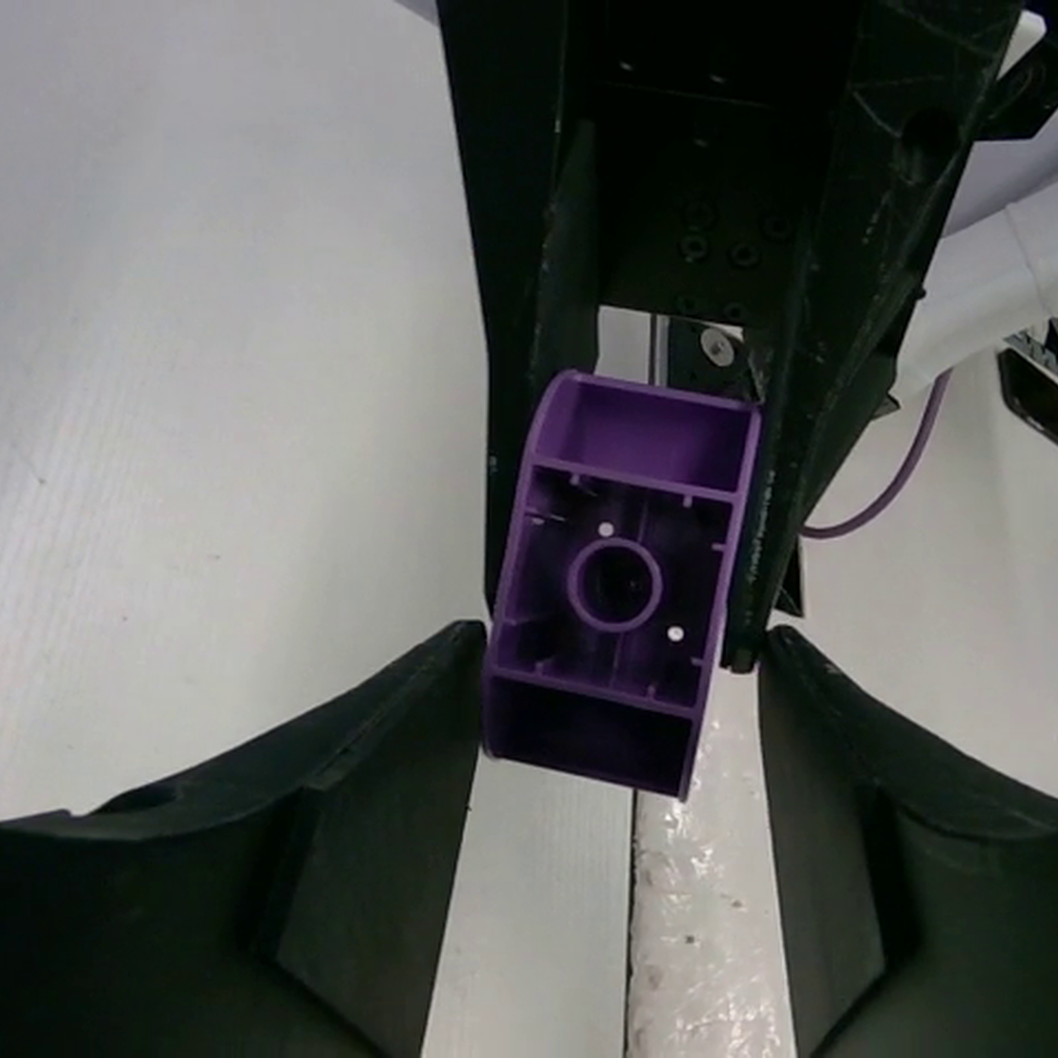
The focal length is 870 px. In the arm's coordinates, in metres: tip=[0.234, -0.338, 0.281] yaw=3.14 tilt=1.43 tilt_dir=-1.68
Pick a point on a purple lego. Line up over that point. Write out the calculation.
Purple lego: at (635, 474)
Spot straight below the gripper: (616, 641)
Gap right in the image ≈ -0.015 m, ignoring height (the point only appears right of the landing spot because of the viewpoint)
Gap up in the image ≈ 0.013 m
Image right, in the arm's axes = (cos(yaw), sin(yaw)) = (cos(3.14), sin(3.14)) = (-1.000, 0.002)
Image up, in the arm's axes = (-sin(yaw), cos(yaw)) = (-0.002, -1.000)
Move = gap right × image right + gap up × image up = -0.015 × (-1.000, 0.002) + 0.013 × (-0.002, -1.000) = (0.015, -0.013) m
Target = tip + move = (0.234, -0.338) + (0.015, -0.013) = (0.249, -0.351) m
Distance to move = √(0.015² + (-0.013)²) = 0.01985 m
Lined up to begin with (within 0.02 m)? 0.01985 < 0.02, so yes
